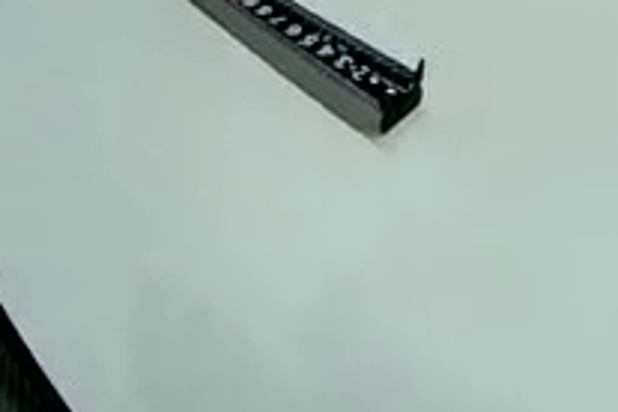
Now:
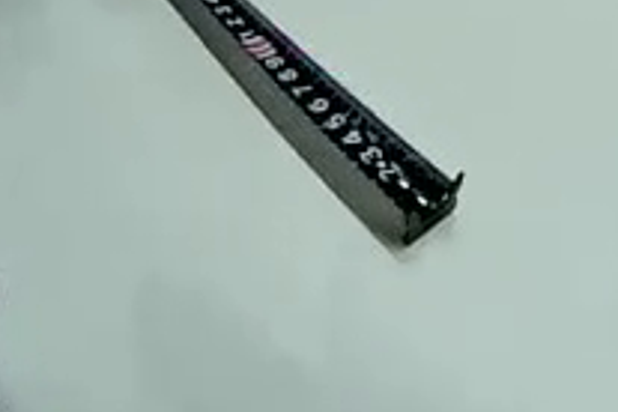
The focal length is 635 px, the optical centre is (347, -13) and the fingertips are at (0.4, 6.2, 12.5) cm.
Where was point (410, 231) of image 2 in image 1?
[386, 119]
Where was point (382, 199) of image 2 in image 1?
[356, 93]
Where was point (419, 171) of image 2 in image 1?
[388, 67]
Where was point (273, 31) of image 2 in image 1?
out of view
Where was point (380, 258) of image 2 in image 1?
[361, 151]
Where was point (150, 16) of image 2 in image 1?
out of view
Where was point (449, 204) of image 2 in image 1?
[418, 90]
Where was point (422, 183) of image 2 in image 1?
[391, 74]
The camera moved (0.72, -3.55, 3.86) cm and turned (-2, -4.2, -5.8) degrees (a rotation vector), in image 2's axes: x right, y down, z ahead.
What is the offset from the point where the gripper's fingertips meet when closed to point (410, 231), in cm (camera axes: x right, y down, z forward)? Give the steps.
In image 1: (386, 119)
Lens distortion: too large to triangulate
Depth ≈ 20.0 cm
Right of the camera ≈ 2.1 cm
Down from the camera ≈ 8.1 cm
From the fingertips = (right, down, depth) − fingertips = (2.1, 8.1, 20.0) − (0.4, 6.2, 12.5) = (1.7, 1.9, 7.5) cm
Is that point where the fingertips would close? no
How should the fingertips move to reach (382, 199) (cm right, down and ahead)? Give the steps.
In image 1: (356, 93)
Lens distortion: small
Corrected for the turn = (356, 93) rotated by (2, 4.2, 5.8) degrees = (393, 73)
Parallax in y = 73 − 199 = -126 px
Pixels from centre = 73 − (-13) = 86 px
Depth = (focal length × move down − pixels from centre × move ahead) ÷ parallax = (635 × (-3.55) − 86 × 3.86) ÷ (-126) = (-2254.25 − 331.96) ÷ (-126) = -2586.21 ÷ (-126) = 20.5 cm
Right of the camera ≈ 1.2 cm
Down from the camera ≈ 7.1 cm
From the fingertips = (right, down, depth) − fingertips = (1.2, 7.1, 20.5) − (0.4, 6.2, 12.5) = (0.8, 0.9, 8.0) cm
Is that point where the fingertips would close? no
